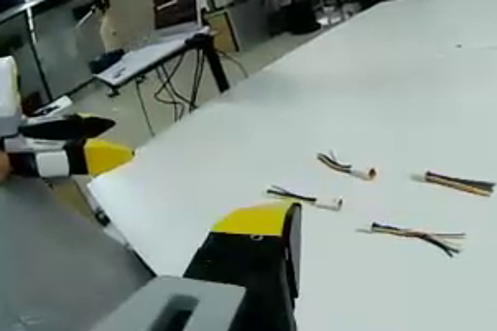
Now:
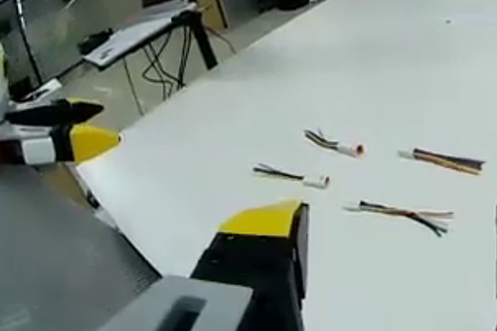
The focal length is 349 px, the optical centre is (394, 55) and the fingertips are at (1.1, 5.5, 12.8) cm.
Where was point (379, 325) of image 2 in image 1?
out of view
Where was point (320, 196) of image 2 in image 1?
[332, 217]
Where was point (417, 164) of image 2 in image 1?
[429, 187]
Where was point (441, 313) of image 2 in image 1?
[451, 330]
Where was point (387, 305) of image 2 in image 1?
[398, 323]
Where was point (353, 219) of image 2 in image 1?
[365, 240]
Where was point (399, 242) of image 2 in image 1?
[409, 263]
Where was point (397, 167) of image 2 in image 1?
[409, 190]
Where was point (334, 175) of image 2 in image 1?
[347, 198]
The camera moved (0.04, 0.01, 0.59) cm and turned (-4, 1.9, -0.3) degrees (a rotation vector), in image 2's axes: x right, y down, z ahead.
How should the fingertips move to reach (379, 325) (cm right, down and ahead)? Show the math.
In image 1: out of view, so can't triangulate
Depth ≈ 16.7 cm
Right of the camera ≈ -0.9 cm
Down from the camera ≈ 16.5 cm
Offset = (right, down, depth) − fingertips = (-0.9, 16.5, 16.7) − (1.1, 5.5, 12.8) = (-2.0, 11.0, 3.9) cm
Between the fingers? no
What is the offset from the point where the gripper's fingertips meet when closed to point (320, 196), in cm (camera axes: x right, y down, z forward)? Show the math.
In image 1: (332, 217)
Lens distortion: too large to triangulate
Depth ≈ 29.1 cm
Right of the camera ≈ -6.7 cm
Down from the camera ≈ 12.7 cm
Offset = (right, down, depth) − fingertips = (-6.7, 12.7, 29.1) − (1.1, 5.5, 12.8) = (-7.8, 7.2, 16.3) cm
Between the fingers? no
